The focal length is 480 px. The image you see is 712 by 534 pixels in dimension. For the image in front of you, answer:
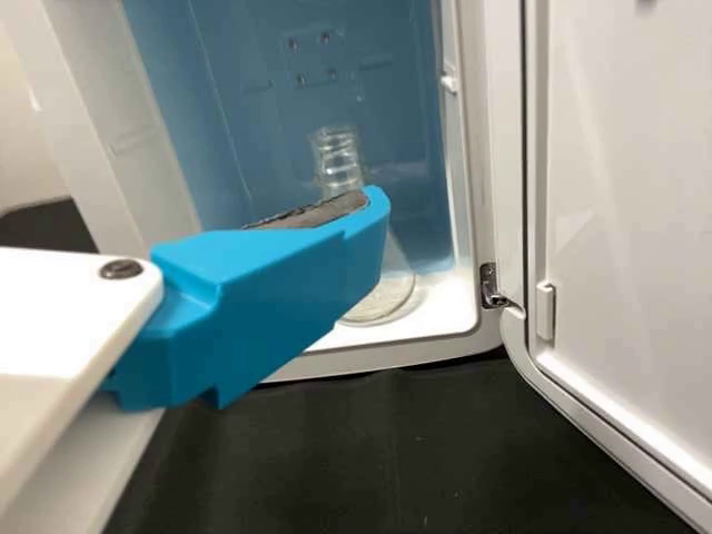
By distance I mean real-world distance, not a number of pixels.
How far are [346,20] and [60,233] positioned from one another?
0.628m

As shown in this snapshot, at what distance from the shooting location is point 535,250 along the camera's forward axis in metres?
0.257

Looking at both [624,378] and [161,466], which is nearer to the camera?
[624,378]

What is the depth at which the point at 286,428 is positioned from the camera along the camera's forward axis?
32.6cm

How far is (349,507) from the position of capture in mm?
267

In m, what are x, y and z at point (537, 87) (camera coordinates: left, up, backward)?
(-0.084, 0.082, -0.220)

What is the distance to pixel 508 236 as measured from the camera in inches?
10.88

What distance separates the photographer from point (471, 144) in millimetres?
273

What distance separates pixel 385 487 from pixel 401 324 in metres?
0.117

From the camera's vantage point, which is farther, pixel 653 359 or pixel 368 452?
pixel 368 452

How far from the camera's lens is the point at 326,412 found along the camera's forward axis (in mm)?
331

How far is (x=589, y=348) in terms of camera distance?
252mm

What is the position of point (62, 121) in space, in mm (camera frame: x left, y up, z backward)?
(163, 83, -277)

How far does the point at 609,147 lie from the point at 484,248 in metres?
0.112

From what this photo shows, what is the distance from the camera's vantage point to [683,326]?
0.196 meters

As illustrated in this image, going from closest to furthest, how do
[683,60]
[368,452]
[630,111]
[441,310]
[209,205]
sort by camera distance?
1. [683,60]
2. [630,111]
3. [368,452]
4. [441,310]
5. [209,205]

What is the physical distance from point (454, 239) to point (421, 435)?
153mm
